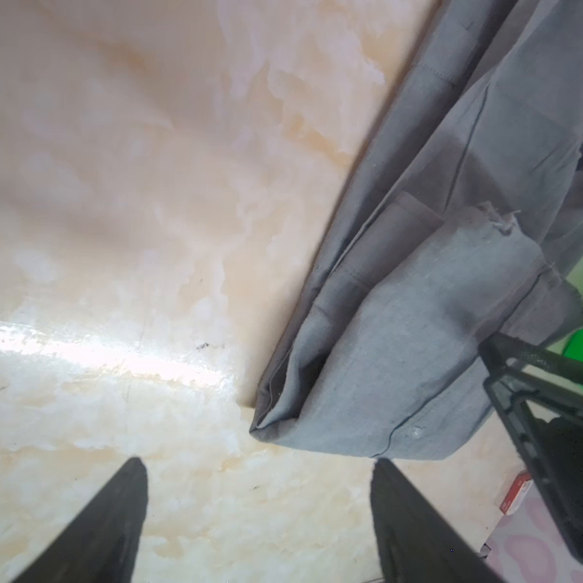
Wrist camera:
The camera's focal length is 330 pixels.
The gripper-frame move from the fingertips to the cloth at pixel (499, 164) is 15.8 cm right, 6.2 cm up and 15.6 cm forward.
